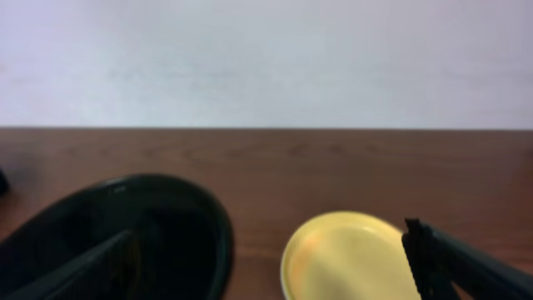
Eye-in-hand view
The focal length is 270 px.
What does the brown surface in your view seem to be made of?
It seems to be made of wood.
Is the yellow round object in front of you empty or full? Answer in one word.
Empty
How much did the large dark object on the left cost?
I can't tell its price from this photo.
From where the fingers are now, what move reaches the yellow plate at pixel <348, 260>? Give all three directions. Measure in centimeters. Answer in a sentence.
To land the fingertips on the yellow plate at pixel <348, 260>, translate the gripper 11.6 centimetres right, 22.6 centimetres down and 20.6 centimetres forward.
